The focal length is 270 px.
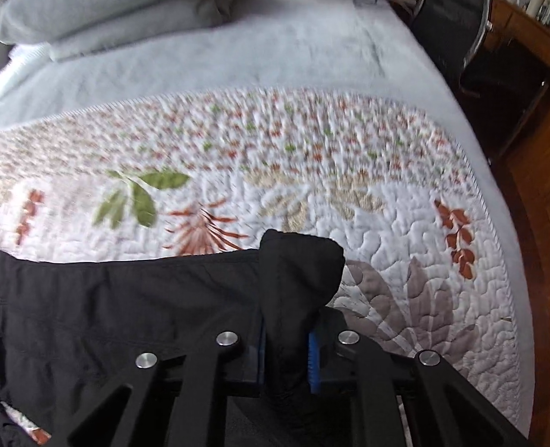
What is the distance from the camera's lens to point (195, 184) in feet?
0.93

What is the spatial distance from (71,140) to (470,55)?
1.04 m

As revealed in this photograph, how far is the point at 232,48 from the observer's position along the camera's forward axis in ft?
1.47

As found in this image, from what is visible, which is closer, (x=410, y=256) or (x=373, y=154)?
(x=410, y=256)

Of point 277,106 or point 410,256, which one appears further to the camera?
point 277,106

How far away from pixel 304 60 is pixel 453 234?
38.0cm

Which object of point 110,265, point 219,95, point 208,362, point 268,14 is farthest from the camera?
point 268,14

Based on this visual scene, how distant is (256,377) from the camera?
6.1 centimetres

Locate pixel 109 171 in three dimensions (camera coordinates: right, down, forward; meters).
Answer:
(-0.222, -0.068, 0.302)

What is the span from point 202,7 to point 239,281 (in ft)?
2.06

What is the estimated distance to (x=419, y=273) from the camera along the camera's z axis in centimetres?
22.8

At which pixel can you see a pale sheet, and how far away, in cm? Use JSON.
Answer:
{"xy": [243, 47], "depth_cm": 44.8}

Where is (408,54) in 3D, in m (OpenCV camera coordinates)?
(0.313, -0.402, 0.476)

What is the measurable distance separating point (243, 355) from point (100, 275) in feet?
0.73

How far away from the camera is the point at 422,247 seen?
0.24 metres

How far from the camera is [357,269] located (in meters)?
0.23

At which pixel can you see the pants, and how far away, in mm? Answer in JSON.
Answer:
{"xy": [114, 306], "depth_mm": 200}

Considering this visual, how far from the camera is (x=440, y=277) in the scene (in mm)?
225

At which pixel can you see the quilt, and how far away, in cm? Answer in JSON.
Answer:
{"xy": [416, 271], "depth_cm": 22.9}

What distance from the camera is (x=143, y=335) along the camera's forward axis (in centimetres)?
19.4
